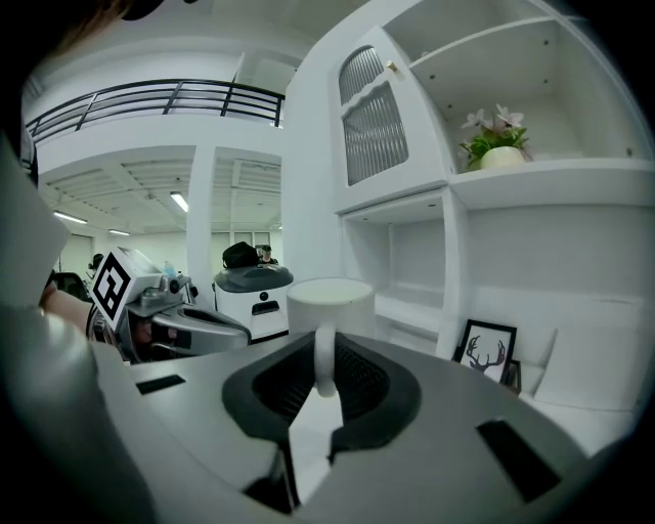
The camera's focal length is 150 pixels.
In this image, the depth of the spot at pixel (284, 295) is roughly 930 millimeters.
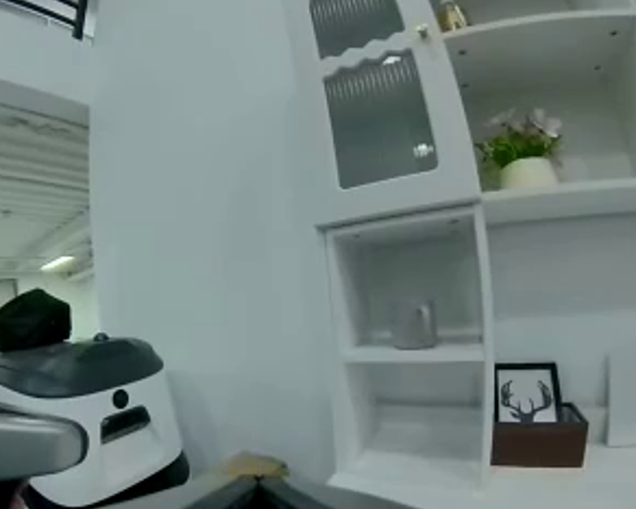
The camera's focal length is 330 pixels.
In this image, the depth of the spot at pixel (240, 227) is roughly 1036 millimeters.
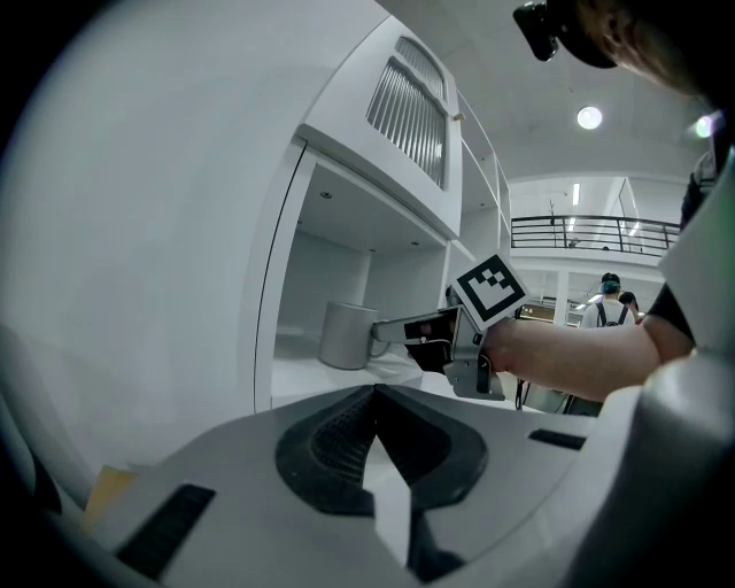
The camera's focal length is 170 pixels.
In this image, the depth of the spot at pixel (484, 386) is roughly 158 millimeters.
